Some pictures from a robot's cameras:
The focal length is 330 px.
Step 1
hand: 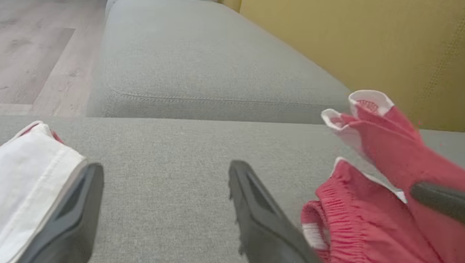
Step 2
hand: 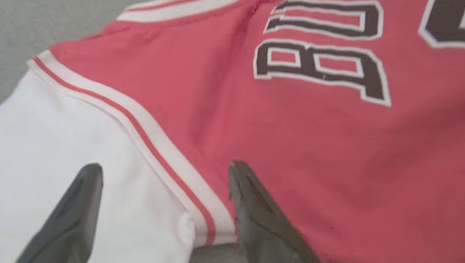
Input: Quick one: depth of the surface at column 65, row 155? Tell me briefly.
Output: Approximately 0.154 meters.
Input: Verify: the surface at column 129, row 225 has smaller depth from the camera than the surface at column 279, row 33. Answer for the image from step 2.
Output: yes
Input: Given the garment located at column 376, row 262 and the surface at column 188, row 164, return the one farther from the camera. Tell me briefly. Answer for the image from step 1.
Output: The surface at column 188, row 164 sits farther back.
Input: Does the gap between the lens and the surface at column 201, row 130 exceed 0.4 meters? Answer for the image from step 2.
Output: no
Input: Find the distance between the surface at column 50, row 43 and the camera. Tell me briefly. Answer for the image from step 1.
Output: It's roughly 1.766 meters from the lens.
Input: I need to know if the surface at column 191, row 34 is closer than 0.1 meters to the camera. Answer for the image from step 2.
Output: no
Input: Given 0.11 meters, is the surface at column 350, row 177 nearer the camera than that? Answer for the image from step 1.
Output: no
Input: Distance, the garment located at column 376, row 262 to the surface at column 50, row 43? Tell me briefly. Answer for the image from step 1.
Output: Approximately 2.036 meters.
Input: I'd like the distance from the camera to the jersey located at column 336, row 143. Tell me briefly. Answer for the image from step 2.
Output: I'd estimate 0.148 meters.
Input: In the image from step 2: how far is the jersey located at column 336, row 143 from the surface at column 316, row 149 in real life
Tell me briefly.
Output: Around 0.008 meters.
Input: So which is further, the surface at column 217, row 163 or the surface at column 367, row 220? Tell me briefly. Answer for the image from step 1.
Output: The surface at column 217, row 163, by depth.
